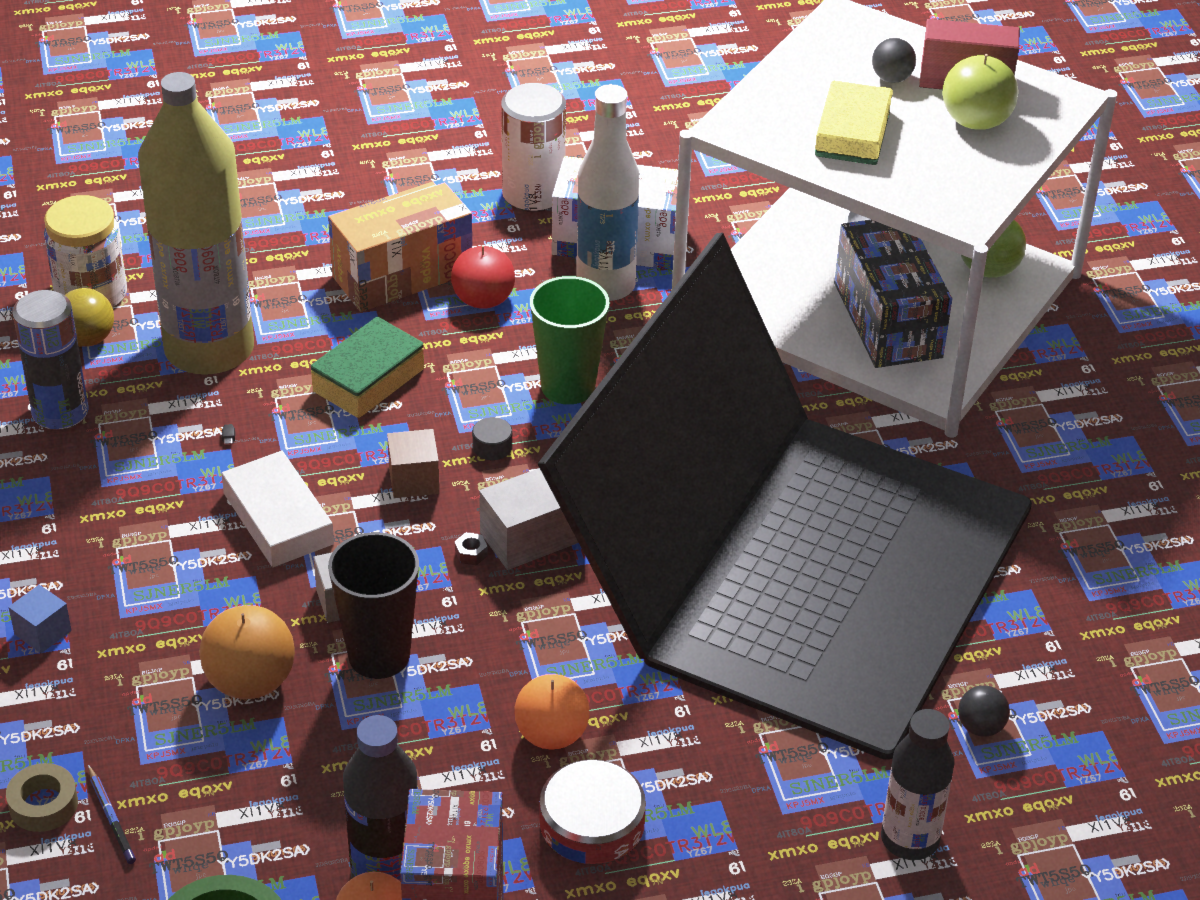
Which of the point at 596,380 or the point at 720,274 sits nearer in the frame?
the point at 720,274

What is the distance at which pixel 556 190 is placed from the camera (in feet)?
8.138

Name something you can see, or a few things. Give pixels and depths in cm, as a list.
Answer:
- can (50,359): 225.8 cm
- block (964,45): 232.5 cm

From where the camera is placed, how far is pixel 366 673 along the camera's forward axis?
82.85 inches

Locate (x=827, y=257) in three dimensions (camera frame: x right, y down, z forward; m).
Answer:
(0.231, -0.196, 2.509)

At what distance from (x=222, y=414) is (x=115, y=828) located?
0.498 metres

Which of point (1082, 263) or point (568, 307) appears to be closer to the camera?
point (568, 307)

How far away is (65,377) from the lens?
89.75 inches

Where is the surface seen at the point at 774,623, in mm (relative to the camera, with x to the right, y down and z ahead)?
(152, 151, 2146)

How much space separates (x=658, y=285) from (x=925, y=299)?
0.293 meters

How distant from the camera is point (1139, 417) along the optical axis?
236.6 cm

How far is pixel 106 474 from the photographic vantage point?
7.486ft

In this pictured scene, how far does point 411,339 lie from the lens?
93.51 inches

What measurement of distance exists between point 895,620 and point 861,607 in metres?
0.032

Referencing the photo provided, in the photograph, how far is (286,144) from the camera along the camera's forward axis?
8.709ft

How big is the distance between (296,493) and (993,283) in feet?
2.450

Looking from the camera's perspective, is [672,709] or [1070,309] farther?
[1070,309]

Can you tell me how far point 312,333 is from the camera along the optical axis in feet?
7.976
